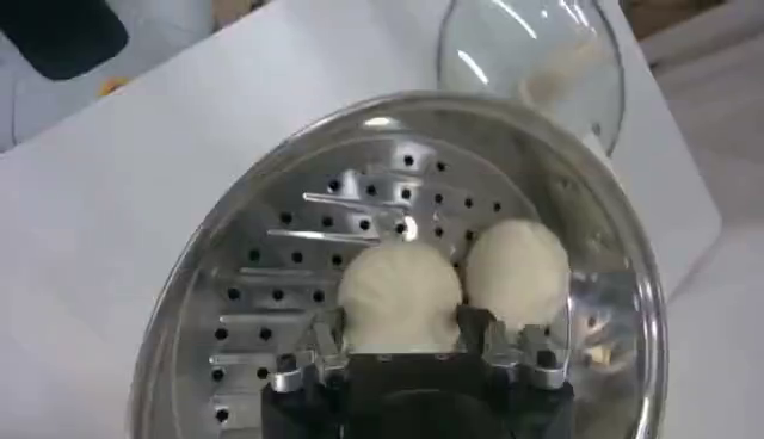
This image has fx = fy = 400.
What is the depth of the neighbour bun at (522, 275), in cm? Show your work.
Physical span ~ 7.0 cm
Opposite edges: (476, 242), (563, 305)
Span in pixels = sqrt((563 - 476)**2 + (305 - 242)**2) = 107 px
Distance = focal length * physical span / span in pixels = 400 * 7.0 / 107 = 26.2 cm
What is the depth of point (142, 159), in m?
0.35
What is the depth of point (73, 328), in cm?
31.9
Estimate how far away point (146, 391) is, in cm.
14.9
